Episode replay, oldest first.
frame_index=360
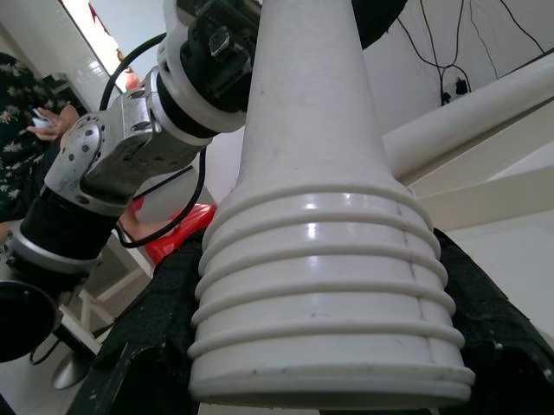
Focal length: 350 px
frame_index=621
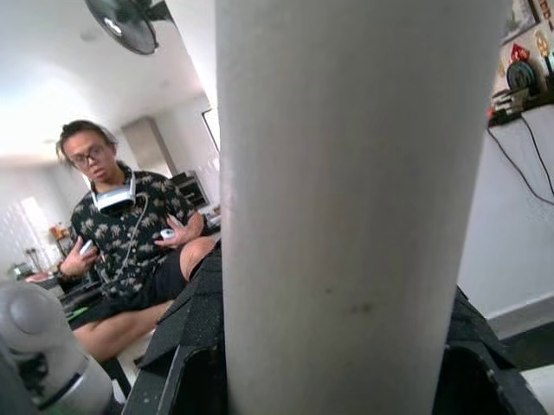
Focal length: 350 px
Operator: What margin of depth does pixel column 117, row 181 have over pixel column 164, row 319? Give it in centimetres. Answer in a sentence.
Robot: Pixel column 117, row 181 sits deeper in the scene than pixel column 164, row 319, by 133.0 centimeters.
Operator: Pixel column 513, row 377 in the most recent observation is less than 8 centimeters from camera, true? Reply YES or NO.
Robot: YES
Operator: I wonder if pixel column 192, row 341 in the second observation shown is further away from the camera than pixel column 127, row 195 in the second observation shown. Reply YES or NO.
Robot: NO
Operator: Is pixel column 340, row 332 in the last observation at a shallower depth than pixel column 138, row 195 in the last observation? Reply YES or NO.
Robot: YES
